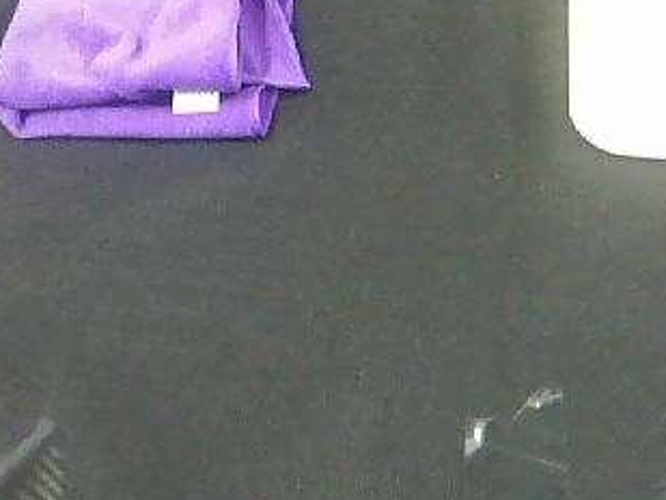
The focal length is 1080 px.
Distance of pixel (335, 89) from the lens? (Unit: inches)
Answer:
24in.
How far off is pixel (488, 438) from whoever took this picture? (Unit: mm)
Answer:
478mm.
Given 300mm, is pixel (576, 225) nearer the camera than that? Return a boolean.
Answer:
False
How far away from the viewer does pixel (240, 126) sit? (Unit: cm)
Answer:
59cm.
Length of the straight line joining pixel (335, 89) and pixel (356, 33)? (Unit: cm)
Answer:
5cm.
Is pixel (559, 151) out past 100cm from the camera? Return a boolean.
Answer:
False
